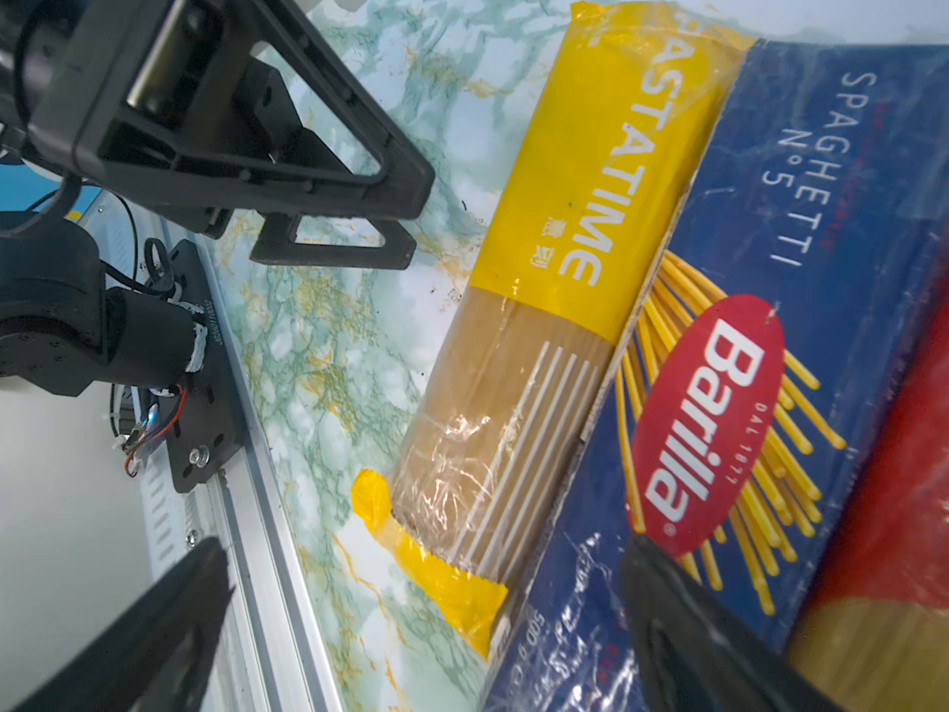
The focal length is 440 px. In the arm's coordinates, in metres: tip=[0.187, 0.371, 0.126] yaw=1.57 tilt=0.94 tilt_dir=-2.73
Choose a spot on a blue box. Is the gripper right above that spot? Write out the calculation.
Blue box: pixel (744, 335)
Spot straight below the gripper: (549, 521)
Offset right in the image ≈ 0.079 m
Offset up in the image ≈ 0.056 m
Image right, in the arm's axes = (cos(yaw), sin(yaw)) = (cos(1.57), sin(1.57)) = (0.001, 1.000)
Image up, in the arm's axes = (-sin(yaw), cos(yaw)) = (-1.000, 0.001)
Move = offset right × image right + offset up × image up = 0.079 × (0.001, 1.000) + 0.056 × (-1.000, 0.001) = (-0.056, 0.079) m
Target = tip + move = (0.187, 0.371) + (-0.056, 0.079) = (0.131, 0.450) m
Distance to move = √((-0.056)² + 0.079²) = 0.097 m
Lined up (within 0.02 m)? 0.097 ≥ 0.02, so no
